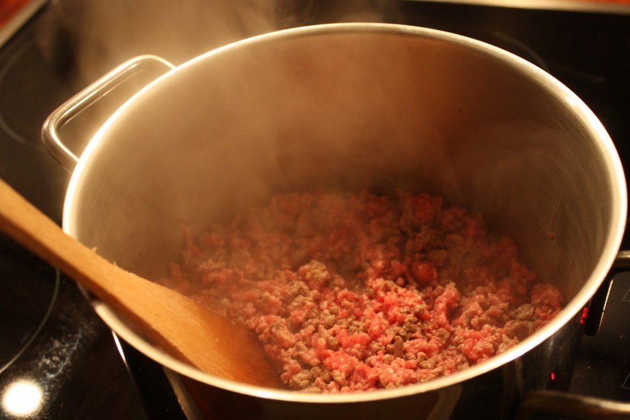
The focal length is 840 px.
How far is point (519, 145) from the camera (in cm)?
44.1
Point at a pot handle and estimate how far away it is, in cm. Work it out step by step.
Location: (92, 99)
Endpoints: (45, 145), (156, 56)
Span in pixels = sqrt((156 - 45)**2 + (145 - 56)**2) = 142 px
Real span ~ 7.1 cm
Depth = focal length * real span / span in pixels = 840 * 7.1 / 142 = 42.0 cm
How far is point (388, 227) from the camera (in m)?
0.492
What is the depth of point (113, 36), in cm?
58.4
